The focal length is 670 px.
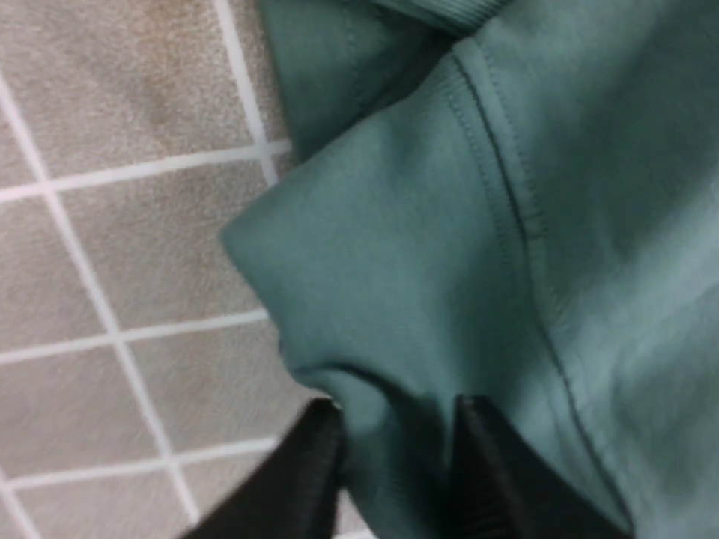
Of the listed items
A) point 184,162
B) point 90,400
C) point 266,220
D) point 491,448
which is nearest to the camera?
point 491,448

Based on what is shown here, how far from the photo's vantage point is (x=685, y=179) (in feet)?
0.404

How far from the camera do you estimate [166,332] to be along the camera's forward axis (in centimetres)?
16.9

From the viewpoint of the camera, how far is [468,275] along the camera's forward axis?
132 mm

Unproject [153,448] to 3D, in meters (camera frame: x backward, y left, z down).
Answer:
(-0.185, 0.056, 0.049)

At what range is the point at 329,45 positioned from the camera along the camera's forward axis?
131 mm

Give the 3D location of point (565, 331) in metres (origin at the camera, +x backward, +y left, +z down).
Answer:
(-0.138, -0.042, 0.013)

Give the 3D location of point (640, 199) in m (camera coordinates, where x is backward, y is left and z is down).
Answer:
(-0.127, -0.053, -0.013)

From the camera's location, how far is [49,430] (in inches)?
7.14

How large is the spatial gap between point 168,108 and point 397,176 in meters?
0.053

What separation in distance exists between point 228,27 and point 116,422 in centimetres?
10.6

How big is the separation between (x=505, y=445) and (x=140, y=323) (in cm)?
10.4

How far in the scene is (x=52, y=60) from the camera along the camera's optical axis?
0.139m

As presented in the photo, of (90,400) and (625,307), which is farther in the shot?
(90,400)

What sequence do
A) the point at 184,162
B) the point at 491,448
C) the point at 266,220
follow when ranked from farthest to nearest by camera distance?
the point at 184,162 > the point at 266,220 > the point at 491,448

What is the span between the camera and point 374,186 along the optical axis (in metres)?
0.123

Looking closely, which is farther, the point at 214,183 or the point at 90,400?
the point at 90,400

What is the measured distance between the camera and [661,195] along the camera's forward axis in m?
0.125

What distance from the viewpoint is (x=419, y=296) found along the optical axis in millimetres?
129

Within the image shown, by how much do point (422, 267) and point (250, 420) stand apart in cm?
7.8

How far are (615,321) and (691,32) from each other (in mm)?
57

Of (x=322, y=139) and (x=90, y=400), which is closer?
(x=322, y=139)

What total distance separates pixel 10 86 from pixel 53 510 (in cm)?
11.8
